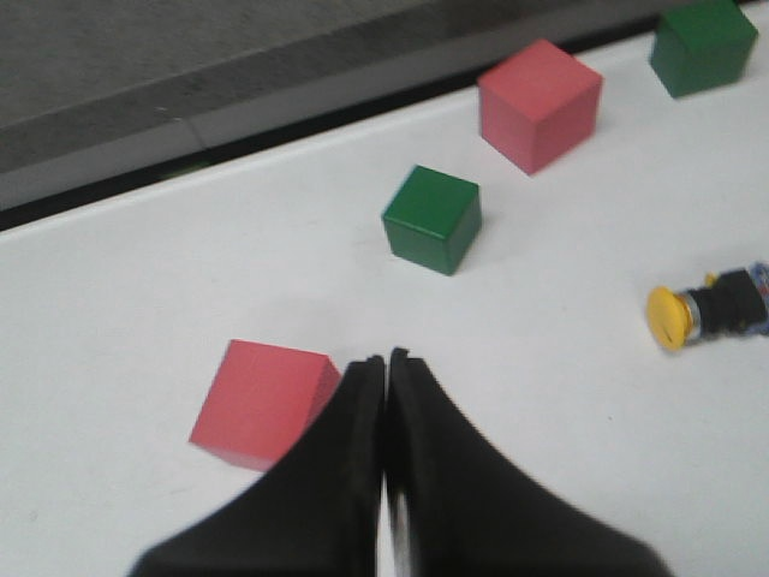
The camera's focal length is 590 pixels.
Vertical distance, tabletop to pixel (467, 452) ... 26.8 centimeters
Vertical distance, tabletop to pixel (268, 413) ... 5.7 centimeters
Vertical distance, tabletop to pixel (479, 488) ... 27.6 centimeters
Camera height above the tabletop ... 35.3 centimeters
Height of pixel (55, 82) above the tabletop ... 9.9 centimeters
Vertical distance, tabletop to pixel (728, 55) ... 3.0 centimeters
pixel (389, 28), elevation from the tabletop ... 8.1 centimeters
